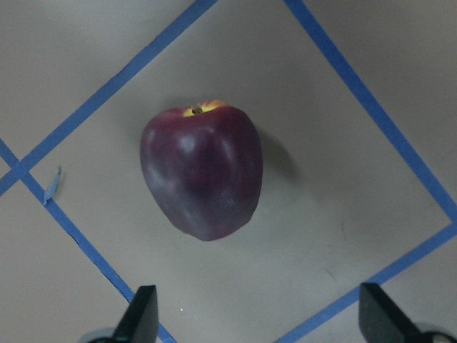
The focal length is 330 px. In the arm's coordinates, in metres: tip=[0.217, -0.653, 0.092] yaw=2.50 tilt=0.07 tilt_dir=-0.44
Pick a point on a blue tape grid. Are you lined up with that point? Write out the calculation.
Blue tape grid: pixel (19, 167)
Spot straight below the gripper: (256, 232)
Offset right in the image ≈ -0.182 m
Offset up in the image ≈ 0.053 m
Image right, in the arm's axes = (cos(yaw), sin(yaw)) = (cos(2.50), sin(2.50)) = (-0.801, 0.598)
Image up, in the arm's axes = (-sin(yaw), cos(yaw)) = (-0.598, -0.801)
Move = offset right × image right + offset up × image up = -0.182 × (-0.801, 0.598) + 0.053 × (-0.598, -0.801) = (0.114, -0.151) m
New position = tip + move = (0.217, -0.653) + (0.114, -0.151) = (0.331, -0.804) m
Distance to move = √(0.114² + (-0.151)²) = 0.189 m
Lined up (within 0.02 m)? 0.189 ≥ 0.02, so no
